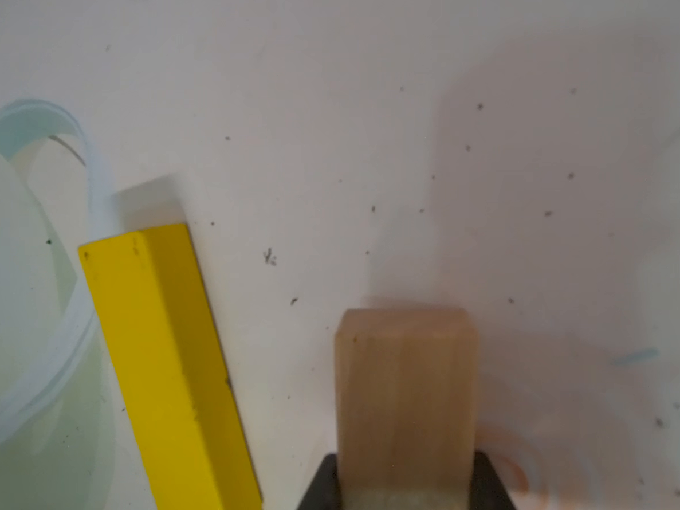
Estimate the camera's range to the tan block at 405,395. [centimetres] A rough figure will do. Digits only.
8
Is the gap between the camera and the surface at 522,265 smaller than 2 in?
No
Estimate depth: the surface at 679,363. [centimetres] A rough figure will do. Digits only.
7
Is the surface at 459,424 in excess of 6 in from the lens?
No
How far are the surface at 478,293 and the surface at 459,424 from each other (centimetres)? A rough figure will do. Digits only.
3
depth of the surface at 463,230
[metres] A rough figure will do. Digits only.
0.09
